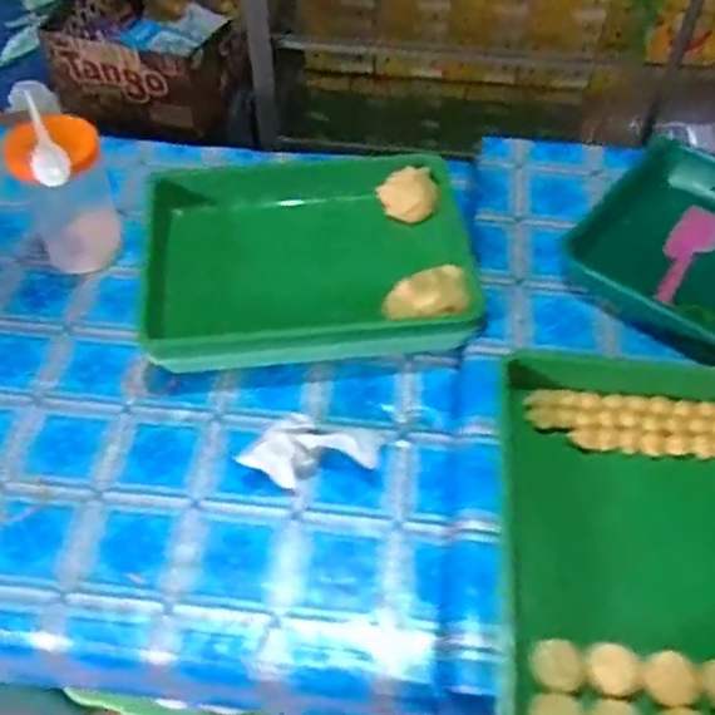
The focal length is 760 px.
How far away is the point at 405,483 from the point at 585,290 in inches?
11.10

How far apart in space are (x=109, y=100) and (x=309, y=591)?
111.7 centimetres

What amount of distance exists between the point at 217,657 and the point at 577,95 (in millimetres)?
1307

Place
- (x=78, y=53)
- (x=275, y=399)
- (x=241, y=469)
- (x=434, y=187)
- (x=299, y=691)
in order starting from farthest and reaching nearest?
1. (x=78, y=53)
2. (x=434, y=187)
3. (x=275, y=399)
4. (x=241, y=469)
5. (x=299, y=691)

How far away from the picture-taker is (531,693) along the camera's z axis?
54.9 cm

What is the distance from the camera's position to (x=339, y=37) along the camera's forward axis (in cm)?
156.4

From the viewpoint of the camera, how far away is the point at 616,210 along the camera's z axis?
0.85 metres

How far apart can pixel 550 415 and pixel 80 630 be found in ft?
1.49

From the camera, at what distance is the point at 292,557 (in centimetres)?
67.4

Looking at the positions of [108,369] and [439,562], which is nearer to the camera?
[439,562]

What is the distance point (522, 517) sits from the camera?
673 mm

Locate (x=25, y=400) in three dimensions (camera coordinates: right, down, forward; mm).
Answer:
(-342, 45, 779)

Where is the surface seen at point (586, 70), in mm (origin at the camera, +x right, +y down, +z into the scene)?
(447, -560, 1476)

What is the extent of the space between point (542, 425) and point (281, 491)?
25.0cm

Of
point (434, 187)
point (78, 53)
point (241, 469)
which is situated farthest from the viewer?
point (78, 53)

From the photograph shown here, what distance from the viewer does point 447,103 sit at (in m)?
1.65

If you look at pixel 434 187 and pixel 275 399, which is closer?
pixel 275 399

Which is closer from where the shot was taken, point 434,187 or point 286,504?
point 286,504

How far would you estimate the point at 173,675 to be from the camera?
2.120ft

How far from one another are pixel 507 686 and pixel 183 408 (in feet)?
1.36

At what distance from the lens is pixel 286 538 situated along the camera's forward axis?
2.241 ft

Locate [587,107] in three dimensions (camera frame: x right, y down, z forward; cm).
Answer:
(46.7, -50.7, 153.3)

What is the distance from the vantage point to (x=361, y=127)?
169.5 centimetres
